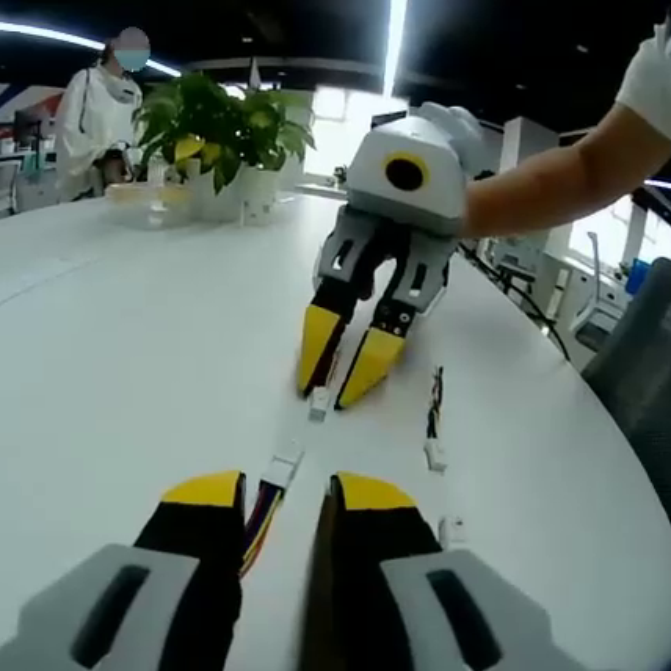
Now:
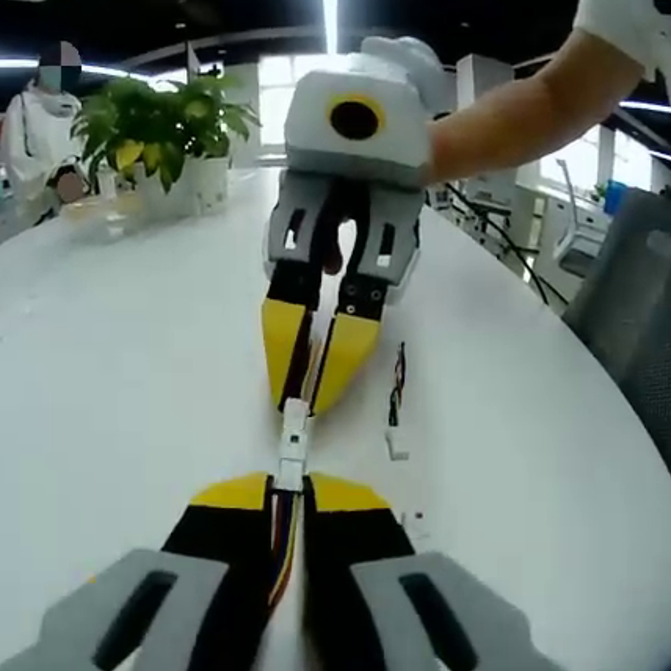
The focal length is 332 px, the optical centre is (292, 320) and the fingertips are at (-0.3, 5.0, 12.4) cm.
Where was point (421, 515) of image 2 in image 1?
[460, 522]
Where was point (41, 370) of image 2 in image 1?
[65, 329]
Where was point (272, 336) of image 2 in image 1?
[309, 334]
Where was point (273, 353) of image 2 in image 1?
[308, 348]
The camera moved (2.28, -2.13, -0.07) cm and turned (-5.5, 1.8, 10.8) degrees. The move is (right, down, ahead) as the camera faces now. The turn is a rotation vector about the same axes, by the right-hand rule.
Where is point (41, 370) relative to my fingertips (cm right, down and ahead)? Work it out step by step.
Match in image 1: (65, 329)
Lens distortion: too large to triangulate
Depth by eye ≈ 20.6 cm
Right of the camera ≈ -19.9 cm
Down from the camera ≈ 4.0 cm
From the fingertips = (right, down, depth) − fingertips = (-19.9, 4.0, 20.6) − (-0.3, 5.0, 12.4) = (-19.6, -1.0, 8.2) cm
If I closed now, would that point be between the fingertips? no
